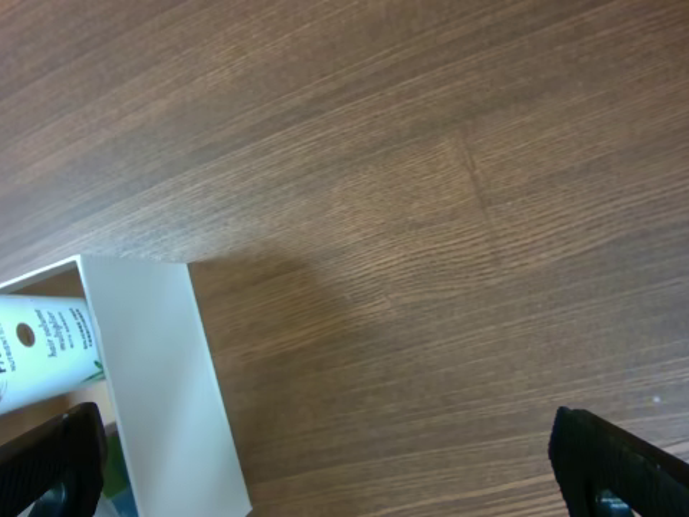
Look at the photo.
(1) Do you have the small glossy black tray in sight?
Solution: No.
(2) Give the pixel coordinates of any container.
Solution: (158,374)
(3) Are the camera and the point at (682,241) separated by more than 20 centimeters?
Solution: Yes.
